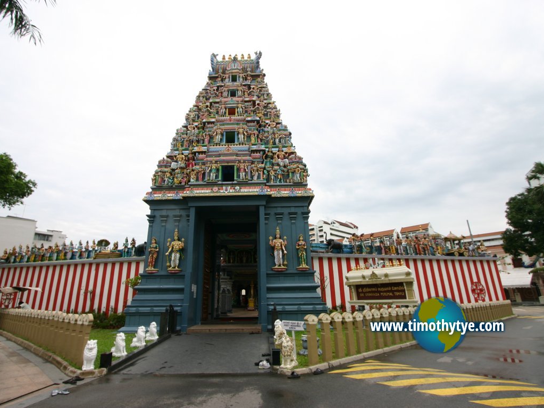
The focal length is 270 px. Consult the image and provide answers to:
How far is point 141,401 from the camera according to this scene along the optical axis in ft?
14.0

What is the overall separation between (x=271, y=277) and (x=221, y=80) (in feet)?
51.8

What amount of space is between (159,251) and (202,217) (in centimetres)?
264

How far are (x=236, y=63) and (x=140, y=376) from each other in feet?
71.0

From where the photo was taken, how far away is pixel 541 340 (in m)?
8.57

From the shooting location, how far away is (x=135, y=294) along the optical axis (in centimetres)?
1381

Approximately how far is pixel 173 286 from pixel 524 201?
129 ft

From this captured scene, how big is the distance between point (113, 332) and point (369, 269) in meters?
11.4

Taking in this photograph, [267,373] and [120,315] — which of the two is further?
[120,315]

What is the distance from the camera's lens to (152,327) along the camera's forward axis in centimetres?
885

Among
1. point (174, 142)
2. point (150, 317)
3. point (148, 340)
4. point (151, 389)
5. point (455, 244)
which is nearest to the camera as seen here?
point (151, 389)

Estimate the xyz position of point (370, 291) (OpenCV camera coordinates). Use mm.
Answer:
(3990, 3555, 11376)

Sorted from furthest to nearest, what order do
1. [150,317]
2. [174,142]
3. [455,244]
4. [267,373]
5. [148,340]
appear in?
1. [455,244]
2. [174,142]
3. [150,317]
4. [148,340]
5. [267,373]

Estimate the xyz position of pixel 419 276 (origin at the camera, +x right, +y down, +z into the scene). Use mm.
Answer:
(8960, 4443, 17165)

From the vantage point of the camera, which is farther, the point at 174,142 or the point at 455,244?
the point at 455,244

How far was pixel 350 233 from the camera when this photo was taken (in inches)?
2892

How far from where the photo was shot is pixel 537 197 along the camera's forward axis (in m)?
25.1

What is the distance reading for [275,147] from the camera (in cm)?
1598

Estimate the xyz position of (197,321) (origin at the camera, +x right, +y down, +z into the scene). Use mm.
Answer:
(-3474, 5377, 12459)

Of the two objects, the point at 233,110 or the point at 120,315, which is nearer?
the point at 120,315

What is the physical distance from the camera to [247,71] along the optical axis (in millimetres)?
21582

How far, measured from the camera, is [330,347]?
20.4ft

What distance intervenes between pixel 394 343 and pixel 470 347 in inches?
82.1
